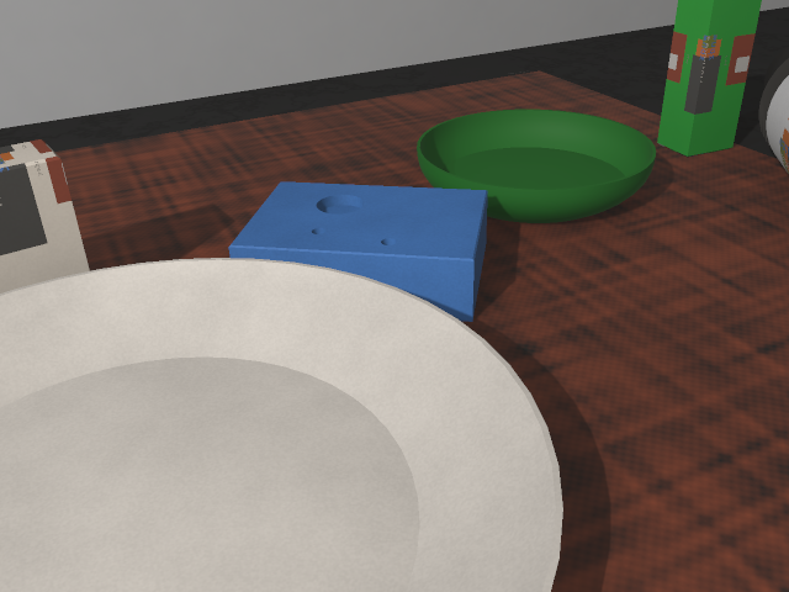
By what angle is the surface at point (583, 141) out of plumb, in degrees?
36
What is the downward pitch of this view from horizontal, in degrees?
30
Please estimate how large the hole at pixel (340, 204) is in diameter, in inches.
0.6
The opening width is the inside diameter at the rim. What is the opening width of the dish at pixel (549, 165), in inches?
3.5
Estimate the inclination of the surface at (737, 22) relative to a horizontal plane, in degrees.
90
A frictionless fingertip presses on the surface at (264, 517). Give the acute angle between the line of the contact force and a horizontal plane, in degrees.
90
